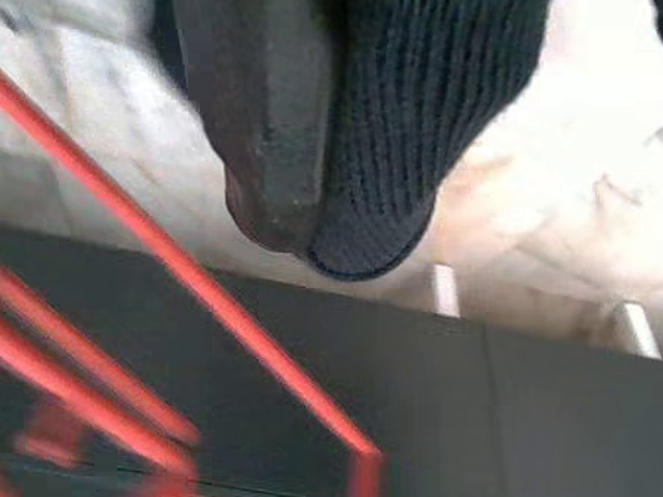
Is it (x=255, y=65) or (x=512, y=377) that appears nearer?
(x=255, y=65)

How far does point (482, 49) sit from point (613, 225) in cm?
106.4

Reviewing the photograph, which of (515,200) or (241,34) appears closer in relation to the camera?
(241,34)

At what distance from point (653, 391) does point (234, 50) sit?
1.009 meters

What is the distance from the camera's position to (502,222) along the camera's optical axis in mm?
1022

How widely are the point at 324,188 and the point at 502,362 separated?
0.856 meters

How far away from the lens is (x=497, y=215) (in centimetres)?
101.2

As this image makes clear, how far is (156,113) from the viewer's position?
891 millimetres

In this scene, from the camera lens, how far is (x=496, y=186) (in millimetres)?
972

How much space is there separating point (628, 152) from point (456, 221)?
27.8 cm

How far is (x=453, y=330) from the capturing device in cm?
89.3

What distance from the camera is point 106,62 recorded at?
2.764 ft

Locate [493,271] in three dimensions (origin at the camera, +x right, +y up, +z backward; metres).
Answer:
(0.301, -0.043, -1.100)

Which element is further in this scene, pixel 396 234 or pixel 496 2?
pixel 396 234

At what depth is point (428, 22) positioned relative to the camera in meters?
0.071

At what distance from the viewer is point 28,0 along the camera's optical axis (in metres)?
0.786

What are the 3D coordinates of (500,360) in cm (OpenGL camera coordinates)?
(25.3, -16.8, -87.1)

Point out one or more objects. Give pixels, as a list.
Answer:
- dark garment [422, 99]
